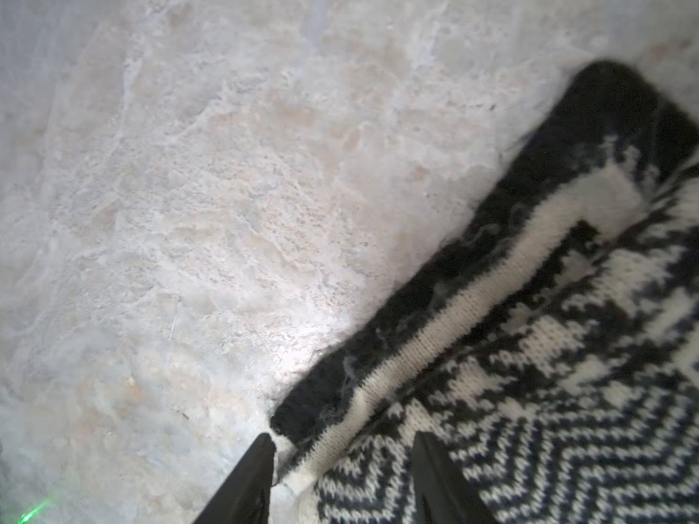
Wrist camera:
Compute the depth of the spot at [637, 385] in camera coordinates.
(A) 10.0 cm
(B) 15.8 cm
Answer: (A) 10.0 cm
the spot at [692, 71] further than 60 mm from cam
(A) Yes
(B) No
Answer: (A) Yes
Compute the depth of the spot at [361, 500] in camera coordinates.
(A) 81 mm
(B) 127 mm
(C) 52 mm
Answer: (B) 127 mm
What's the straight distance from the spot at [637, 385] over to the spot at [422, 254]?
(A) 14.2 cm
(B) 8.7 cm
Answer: (B) 8.7 cm
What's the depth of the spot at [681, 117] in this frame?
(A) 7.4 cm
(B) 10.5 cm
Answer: (B) 10.5 cm
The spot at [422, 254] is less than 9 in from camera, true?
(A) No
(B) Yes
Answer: (B) Yes
